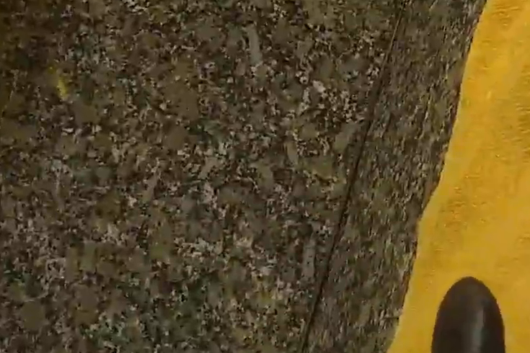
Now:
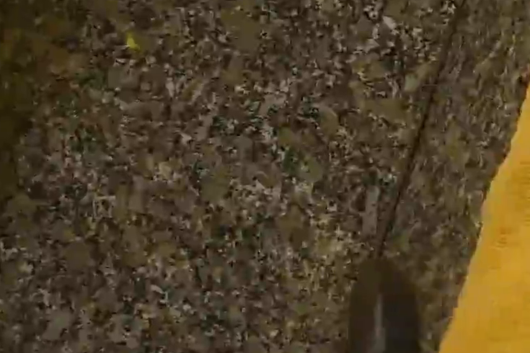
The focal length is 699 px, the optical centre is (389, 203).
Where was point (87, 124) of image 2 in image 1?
[38, 191]
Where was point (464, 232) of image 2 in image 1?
[392, 280]
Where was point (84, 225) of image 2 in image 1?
[37, 286]
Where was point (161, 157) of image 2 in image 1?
[109, 219]
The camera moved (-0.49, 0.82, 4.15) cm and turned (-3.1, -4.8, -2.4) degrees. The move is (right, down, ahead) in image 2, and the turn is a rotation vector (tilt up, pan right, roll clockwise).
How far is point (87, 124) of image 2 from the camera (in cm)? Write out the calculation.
Same point in image 1: (38, 191)
Lens distortion: too large to triangulate
Depth by eye ≈ 44.6 cm
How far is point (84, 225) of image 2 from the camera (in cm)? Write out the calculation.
Same point in image 1: (37, 286)
Lens distortion: too large to triangulate
Depth by eye ≈ 44.2 cm
